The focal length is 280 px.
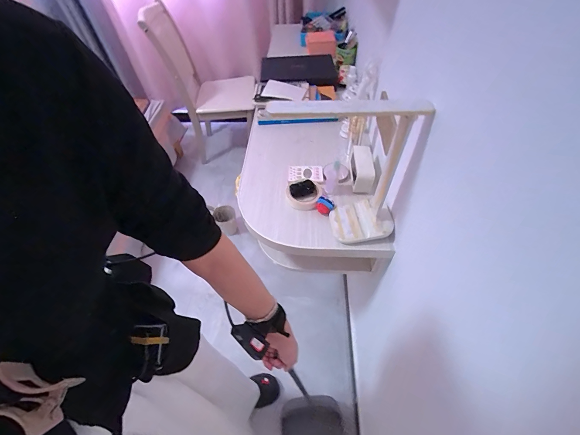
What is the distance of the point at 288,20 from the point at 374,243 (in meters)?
1.483

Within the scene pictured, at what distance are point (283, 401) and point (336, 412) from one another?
20.5cm

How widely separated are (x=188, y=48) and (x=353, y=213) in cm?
179.1

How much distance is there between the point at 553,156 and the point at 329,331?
995mm

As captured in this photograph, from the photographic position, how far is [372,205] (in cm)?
69.2

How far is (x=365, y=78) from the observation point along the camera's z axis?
0.837m

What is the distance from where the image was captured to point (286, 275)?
136.6 centimetres

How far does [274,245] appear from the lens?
70.3 centimetres

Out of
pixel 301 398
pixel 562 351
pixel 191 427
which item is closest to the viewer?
pixel 191 427

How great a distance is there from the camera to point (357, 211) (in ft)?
2.279

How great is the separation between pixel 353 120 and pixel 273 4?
1.343 meters

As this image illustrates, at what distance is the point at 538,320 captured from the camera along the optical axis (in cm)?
67.0

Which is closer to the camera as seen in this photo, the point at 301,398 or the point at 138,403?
the point at 138,403

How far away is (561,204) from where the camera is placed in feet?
1.677

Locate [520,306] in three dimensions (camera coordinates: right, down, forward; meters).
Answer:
(0.560, 0.216, 0.687)

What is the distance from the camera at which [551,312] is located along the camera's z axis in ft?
2.120

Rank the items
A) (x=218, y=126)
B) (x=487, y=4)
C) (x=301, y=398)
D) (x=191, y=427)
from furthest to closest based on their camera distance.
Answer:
1. (x=218, y=126)
2. (x=301, y=398)
3. (x=191, y=427)
4. (x=487, y=4)

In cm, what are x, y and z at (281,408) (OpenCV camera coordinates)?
(-3.1, 73.7, 109.1)

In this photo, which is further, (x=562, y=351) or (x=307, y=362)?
(x=307, y=362)

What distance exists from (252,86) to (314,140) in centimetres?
122.1

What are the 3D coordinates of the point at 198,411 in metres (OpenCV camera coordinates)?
(-0.190, 0.402, 0.586)

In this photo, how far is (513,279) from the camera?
674 mm

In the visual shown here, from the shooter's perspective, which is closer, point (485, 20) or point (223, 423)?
point (485, 20)
